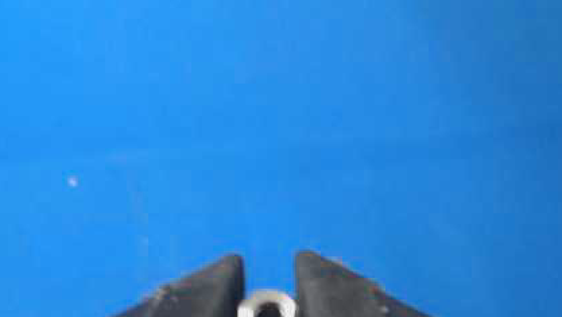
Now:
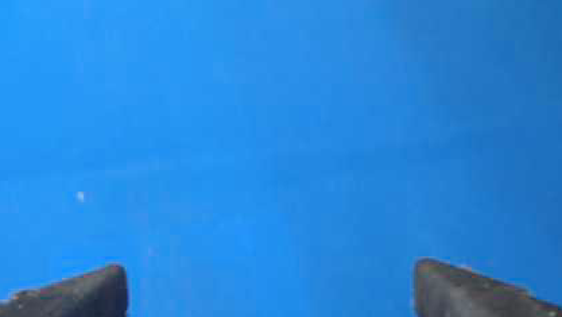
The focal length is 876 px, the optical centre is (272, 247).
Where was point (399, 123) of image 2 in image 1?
[410, 63]
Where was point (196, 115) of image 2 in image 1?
[182, 50]
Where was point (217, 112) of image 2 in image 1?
[207, 48]
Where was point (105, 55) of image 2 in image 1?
out of view
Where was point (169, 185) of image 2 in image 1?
[151, 126]
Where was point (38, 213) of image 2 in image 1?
[2, 155]
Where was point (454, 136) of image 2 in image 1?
[471, 78]
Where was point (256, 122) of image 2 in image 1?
[250, 59]
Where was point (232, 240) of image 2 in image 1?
[222, 188]
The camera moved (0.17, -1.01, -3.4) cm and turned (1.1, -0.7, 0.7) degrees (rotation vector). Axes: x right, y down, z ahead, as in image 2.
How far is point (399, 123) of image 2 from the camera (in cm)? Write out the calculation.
Same point in image 1: (410, 63)
Lens distortion: small
Corrected for the turn = (410, 63) rotated by (-1.1, 0.7, -0.7) degrees = (418, 78)
Disparity in y = 78 - 123 = -45 px
Pixels from centre = 78 - 247 = -169 px
Depth = (focal length * move down - pixels from centre * move ahead) / disparity = (876 * (-1.01) - (-169) * (-3.4)) / (-45) = (-884.76 - 574.6) / (-45) = -1459.36 / (-45) = 32.4 cm
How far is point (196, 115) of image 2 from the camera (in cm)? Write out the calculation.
Same point in image 1: (182, 50)
Lens distortion: small
Corrected for the turn = (182, 50) rotated by (-1.1, 0.7, -0.7) degrees = (191, 69)
Disparity in y = 69 - 115 = -46 px
Pixels from centre = 69 - 247 = -178 px
Depth = (focal length * move down - pixels from centre * move ahead) / disparity = (876 * (-1.01) - (-178) * (-3.4)) / (-46) = (-884.76 - 605.2) / (-46) = -1489.96 / (-46) = 32.4 cm
